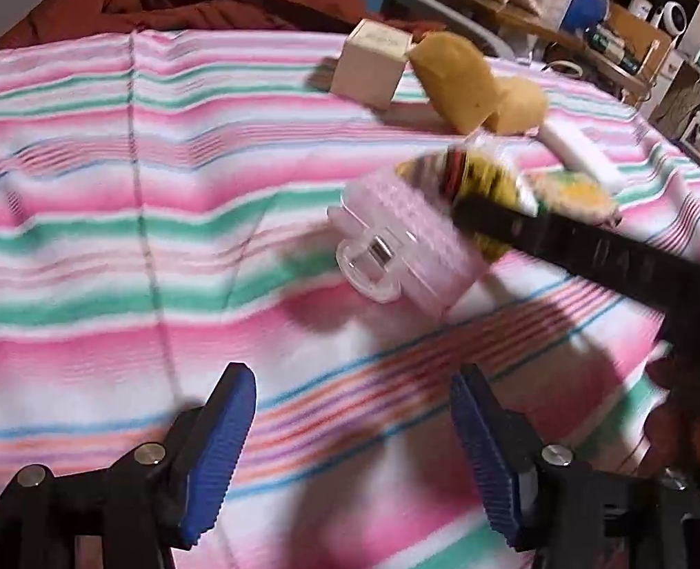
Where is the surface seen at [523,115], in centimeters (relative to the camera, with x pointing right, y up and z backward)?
(16.4, 15.8, -35.4)

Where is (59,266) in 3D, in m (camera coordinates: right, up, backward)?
(-0.127, 0.006, -0.154)

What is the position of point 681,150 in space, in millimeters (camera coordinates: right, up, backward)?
(2070, 794, -1945)

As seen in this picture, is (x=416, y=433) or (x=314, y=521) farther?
(x=416, y=433)

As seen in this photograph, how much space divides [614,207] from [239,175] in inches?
11.40

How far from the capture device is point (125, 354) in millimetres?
140

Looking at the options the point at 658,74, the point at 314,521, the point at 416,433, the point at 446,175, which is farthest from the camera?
the point at 658,74

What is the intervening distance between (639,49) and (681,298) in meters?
2.374

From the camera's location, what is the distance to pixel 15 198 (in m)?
0.168

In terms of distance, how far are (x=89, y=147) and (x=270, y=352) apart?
6.54 inches

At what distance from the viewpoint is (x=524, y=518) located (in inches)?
2.53

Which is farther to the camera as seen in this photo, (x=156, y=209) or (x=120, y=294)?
(x=156, y=209)

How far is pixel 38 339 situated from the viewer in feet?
0.431

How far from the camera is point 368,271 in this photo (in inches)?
6.77

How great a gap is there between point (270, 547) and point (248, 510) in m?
0.014

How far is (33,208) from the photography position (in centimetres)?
16.7

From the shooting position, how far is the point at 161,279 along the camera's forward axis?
0.548 feet

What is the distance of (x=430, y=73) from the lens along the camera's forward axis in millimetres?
284

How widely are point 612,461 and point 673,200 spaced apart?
0.379 meters

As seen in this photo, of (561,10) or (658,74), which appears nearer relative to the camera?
(561,10)

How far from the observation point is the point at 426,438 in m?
0.150

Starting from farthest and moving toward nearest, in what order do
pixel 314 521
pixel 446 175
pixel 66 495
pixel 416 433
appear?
pixel 446 175 → pixel 416 433 → pixel 314 521 → pixel 66 495

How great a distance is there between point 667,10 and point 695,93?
0.733 metres
